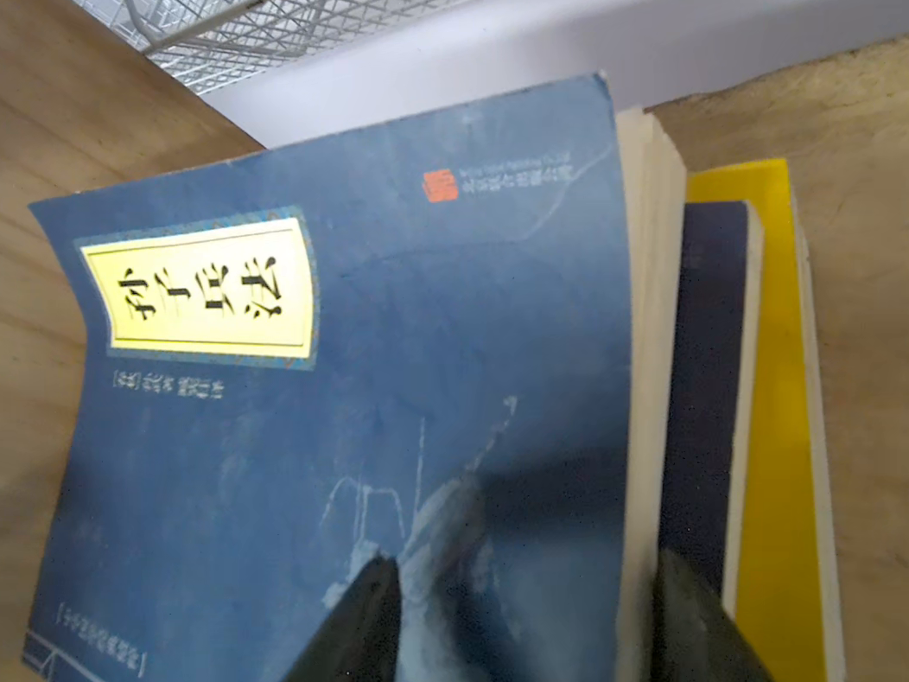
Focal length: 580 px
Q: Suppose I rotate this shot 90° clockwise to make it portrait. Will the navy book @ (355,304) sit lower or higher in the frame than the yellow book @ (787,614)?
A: higher
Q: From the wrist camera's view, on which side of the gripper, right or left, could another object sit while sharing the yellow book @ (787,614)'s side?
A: right
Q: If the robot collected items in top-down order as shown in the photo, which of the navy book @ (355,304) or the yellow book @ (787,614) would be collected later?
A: the yellow book
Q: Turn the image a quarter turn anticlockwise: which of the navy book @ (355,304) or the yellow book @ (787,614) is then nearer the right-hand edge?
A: the yellow book
